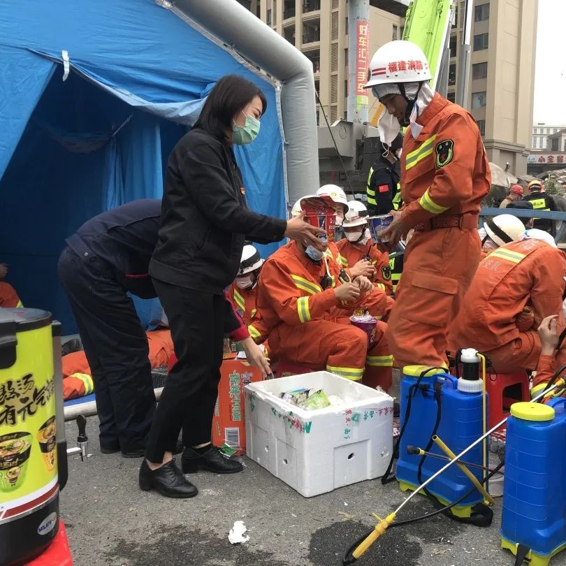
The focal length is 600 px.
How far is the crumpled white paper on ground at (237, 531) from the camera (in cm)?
237.9
